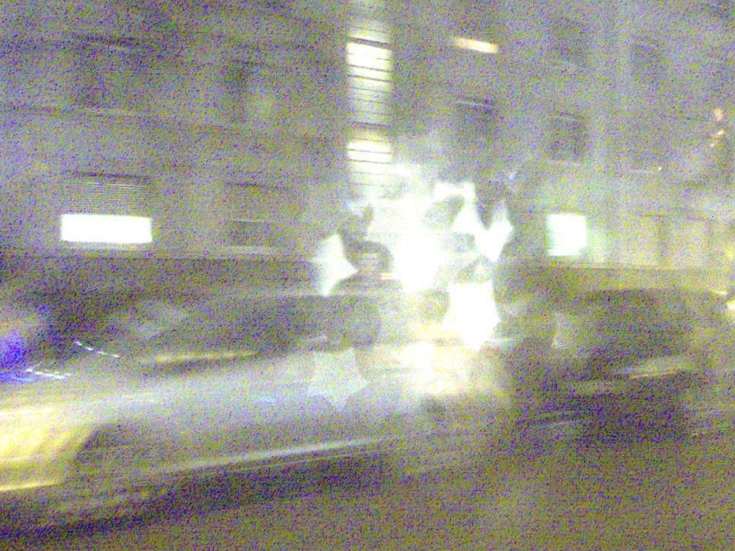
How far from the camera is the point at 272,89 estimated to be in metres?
19.7

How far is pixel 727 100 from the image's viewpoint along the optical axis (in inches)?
1091

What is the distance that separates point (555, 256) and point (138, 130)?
515 inches

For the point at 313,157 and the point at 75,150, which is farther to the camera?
the point at 313,157

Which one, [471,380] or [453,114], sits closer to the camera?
[471,380]

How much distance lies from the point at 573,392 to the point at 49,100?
1371 centimetres

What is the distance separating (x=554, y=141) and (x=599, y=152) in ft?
5.28

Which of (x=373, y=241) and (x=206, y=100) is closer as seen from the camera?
(x=206, y=100)

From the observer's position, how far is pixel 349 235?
2072 centimetres

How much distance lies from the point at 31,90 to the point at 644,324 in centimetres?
1433

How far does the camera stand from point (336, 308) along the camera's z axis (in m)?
5.41

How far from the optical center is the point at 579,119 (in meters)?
24.4

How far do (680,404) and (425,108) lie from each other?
50.3ft

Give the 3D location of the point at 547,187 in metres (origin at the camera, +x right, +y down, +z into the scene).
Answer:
(5.77, -2.69, 23.41)

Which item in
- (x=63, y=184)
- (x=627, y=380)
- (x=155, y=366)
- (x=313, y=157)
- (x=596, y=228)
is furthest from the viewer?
(x=596, y=228)

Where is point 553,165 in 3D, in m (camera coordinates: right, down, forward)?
(5.98, -3.39, 23.57)

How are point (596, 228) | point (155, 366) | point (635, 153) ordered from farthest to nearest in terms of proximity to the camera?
point (635, 153), point (596, 228), point (155, 366)

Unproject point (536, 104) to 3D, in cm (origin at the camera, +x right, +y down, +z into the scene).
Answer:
(539, -522, 2330)

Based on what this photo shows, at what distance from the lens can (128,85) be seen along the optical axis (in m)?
18.0

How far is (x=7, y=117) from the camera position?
53.7 feet

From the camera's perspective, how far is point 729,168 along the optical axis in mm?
27694

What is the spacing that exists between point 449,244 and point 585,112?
698 centimetres

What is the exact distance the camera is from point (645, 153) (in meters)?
27.2
